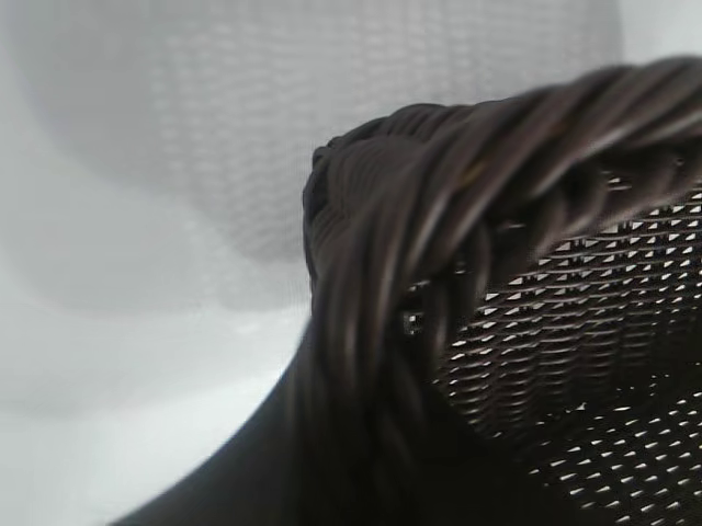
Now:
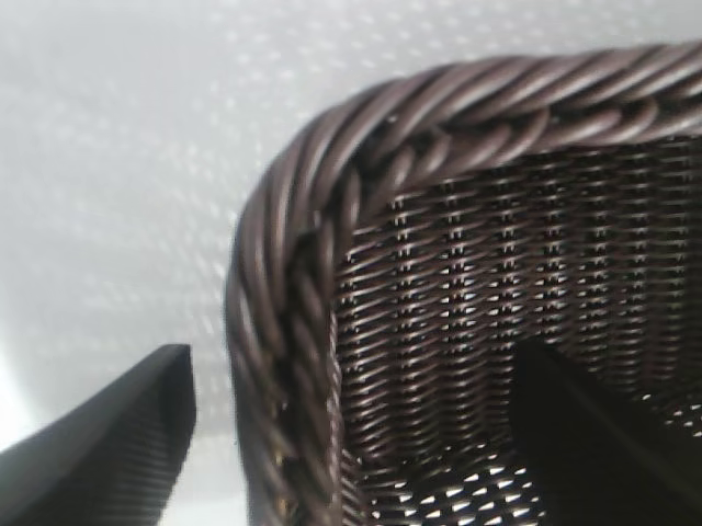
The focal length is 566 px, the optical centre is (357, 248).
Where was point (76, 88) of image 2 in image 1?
out of view
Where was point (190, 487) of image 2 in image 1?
[130, 330]
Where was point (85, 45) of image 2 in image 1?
out of view
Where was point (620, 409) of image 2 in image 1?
on the gripper
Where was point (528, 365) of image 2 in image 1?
on the gripper
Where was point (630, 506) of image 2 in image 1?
on the gripper
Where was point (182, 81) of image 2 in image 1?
out of view
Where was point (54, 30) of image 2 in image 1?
out of view
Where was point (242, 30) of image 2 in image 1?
out of view
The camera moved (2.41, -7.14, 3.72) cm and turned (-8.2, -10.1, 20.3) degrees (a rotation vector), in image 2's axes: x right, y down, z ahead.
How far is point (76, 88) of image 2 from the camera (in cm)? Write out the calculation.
In image 1: out of view, so can't triangulate
Depth ~ 18.0 cm
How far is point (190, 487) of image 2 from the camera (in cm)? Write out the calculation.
In image 1: (130, 330)
Lens distortion: small
Corrected for the turn = (130, 330) rotated by (8.2, 10.1, -20.3) degrees = (266, 300)
Parallax in y = 300 - 487 = -187 px
Pixels from centre = 300 - 248 = 52 px
Depth = (focal length * move down - pixels from centre * move ahead) / parallax = (566 * (-7.14) - 52 * 3.72) / (-187) = (-4041.24 - 193.44) / (-187) = -4234.68 / (-187) = 22.6 cm
